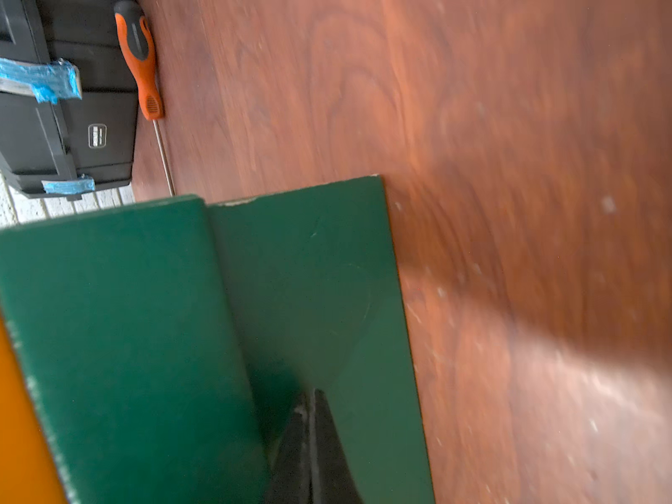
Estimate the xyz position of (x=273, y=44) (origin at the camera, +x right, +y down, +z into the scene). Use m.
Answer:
(-0.034, -0.103, 0.147)

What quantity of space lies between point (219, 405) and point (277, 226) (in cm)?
5.0

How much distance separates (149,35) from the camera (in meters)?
0.263

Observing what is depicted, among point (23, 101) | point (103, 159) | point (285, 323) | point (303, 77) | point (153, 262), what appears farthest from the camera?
point (103, 159)

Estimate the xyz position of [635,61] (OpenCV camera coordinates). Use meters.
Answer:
(0.066, -0.039, 0.067)

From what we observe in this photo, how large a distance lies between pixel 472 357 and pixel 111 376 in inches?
4.52

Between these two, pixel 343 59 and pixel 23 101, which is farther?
pixel 23 101

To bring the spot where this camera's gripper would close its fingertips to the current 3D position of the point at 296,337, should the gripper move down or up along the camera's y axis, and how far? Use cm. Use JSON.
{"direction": "up", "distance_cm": 2.3}

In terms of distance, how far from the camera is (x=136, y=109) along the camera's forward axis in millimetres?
362

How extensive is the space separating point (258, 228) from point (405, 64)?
2.98 inches

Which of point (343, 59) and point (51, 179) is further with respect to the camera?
point (51, 179)

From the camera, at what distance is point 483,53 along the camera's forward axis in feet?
0.283

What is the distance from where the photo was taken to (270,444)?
85 mm

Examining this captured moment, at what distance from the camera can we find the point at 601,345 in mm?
84

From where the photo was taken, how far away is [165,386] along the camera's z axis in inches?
2.57

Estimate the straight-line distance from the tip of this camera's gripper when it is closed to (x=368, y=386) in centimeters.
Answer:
2.8

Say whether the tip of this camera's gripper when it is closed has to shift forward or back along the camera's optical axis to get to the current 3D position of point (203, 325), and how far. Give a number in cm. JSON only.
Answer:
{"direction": "back", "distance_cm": 2.5}

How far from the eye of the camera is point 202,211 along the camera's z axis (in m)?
0.071

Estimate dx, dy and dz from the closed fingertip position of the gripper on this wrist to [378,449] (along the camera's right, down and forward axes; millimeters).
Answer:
(24, 27, 25)

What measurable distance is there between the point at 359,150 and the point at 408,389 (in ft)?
0.338

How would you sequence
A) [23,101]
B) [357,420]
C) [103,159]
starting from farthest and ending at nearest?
[103,159]
[23,101]
[357,420]

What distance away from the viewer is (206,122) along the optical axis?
0.732 feet

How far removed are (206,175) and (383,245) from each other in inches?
7.78

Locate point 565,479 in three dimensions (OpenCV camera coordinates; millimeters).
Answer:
(75, 69, 100)

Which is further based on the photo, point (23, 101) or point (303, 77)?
point (23, 101)

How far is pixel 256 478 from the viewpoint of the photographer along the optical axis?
0.260 feet
